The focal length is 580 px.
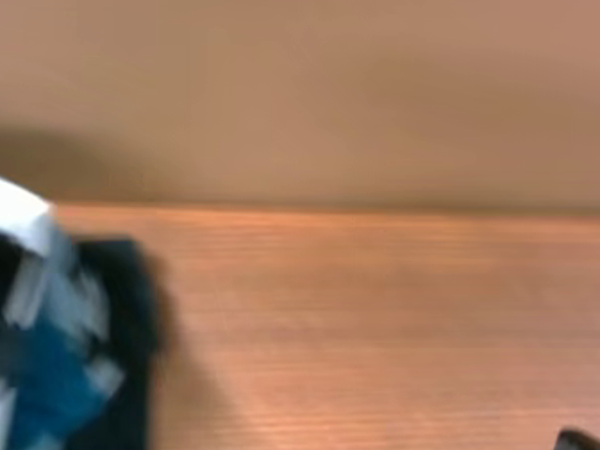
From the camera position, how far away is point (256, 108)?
330 mm

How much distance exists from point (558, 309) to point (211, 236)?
0.240 meters

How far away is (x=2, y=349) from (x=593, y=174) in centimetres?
36.5

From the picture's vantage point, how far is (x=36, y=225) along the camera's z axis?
11.32 inches

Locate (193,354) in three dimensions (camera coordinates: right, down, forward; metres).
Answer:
(-0.067, 0.081, 0.358)

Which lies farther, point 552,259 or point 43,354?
point 552,259

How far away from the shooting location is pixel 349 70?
0.307 m

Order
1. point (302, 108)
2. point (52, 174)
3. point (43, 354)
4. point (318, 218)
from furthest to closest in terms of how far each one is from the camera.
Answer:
point (318, 218)
point (52, 174)
point (302, 108)
point (43, 354)

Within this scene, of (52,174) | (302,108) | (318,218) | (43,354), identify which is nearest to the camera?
(43,354)

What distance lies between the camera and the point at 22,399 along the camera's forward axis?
27.1cm

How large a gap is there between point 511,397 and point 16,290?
28.9 cm

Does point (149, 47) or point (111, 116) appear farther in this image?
point (111, 116)

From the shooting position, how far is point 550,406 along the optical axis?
14.09 inches

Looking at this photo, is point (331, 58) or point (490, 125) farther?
point (490, 125)

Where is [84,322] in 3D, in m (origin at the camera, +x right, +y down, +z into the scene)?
(-0.122, 0.055, 0.321)

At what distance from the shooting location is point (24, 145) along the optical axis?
1.162 ft

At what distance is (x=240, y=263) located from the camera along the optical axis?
1.295 ft

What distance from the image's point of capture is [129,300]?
1.146 feet

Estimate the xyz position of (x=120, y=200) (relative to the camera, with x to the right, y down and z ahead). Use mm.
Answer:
(-129, -17, 410)

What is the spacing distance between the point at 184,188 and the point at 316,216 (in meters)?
0.095

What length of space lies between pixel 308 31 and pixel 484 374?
0.233 meters

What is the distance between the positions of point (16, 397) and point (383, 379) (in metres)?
0.209

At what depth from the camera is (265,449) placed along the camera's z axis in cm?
33.1
